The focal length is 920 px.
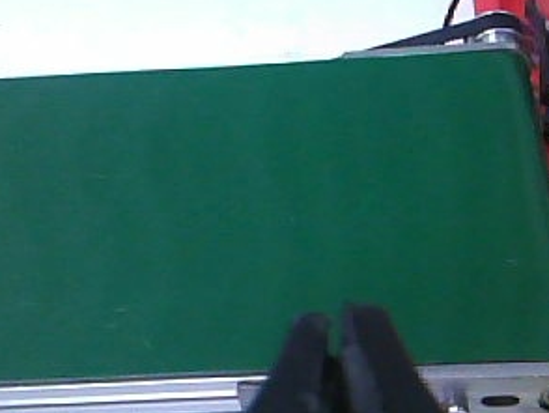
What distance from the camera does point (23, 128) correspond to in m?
0.38

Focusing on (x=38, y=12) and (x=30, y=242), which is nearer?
(x=30, y=242)

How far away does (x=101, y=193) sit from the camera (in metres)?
0.35

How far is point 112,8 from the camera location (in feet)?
1.81

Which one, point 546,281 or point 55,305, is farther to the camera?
point 55,305

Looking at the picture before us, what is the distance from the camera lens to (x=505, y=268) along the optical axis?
0.31 metres

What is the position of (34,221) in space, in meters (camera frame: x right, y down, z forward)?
(-0.088, 0.005, 0.349)

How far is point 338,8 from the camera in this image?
525 millimetres

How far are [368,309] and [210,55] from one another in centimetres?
41.5

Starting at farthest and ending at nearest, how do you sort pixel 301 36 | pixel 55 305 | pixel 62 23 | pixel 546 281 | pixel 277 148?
1. pixel 62 23
2. pixel 301 36
3. pixel 277 148
4. pixel 55 305
5. pixel 546 281

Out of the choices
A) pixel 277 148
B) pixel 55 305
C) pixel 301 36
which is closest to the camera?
pixel 55 305

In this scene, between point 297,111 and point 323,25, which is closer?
point 297,111

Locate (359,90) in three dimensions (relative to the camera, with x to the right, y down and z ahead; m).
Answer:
(0.035, -0.047, 0.372)

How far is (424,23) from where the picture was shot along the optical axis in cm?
50.5

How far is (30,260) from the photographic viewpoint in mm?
336

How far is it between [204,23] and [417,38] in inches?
6.70

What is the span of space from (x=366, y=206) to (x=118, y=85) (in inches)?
4.98

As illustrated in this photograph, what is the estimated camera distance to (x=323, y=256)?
32.1cm

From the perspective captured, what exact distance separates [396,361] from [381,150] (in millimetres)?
256

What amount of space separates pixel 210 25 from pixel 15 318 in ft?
0.84

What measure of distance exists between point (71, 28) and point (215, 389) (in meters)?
0.31

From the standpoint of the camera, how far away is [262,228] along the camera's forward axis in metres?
0.33

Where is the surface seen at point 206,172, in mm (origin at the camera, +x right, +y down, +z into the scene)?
(-26, -13, 354)
